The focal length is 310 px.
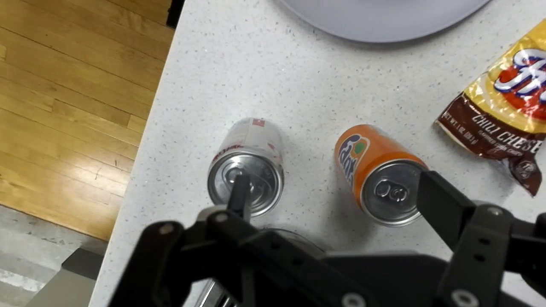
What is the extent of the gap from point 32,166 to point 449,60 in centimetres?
149.9

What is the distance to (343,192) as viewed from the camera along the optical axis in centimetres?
33.8

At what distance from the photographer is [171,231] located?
0.105m

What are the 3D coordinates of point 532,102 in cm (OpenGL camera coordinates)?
(23.2, 4.3, -28.3)

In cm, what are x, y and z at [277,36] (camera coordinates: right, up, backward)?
(0.2, 10.5, -29.0)

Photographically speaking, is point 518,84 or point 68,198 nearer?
point 518,84

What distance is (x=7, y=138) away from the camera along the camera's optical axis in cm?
121.6

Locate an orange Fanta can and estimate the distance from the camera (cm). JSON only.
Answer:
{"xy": [376, 151], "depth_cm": 23.6}

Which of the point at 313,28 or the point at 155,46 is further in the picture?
the point at 155,46

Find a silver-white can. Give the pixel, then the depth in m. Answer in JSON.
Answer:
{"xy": [251, 136], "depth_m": 0.242}

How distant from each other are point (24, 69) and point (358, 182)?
4.510 feet

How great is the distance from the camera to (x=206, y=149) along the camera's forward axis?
0.324m

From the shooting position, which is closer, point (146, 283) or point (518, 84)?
point (146, 283)

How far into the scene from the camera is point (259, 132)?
0.256 meters

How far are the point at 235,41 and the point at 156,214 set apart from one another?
0.205 meters

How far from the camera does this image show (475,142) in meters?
0.303

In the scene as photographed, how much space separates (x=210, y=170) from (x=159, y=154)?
130 mm

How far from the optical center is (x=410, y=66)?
0.978 ft

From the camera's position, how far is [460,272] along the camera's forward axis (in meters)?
0.077
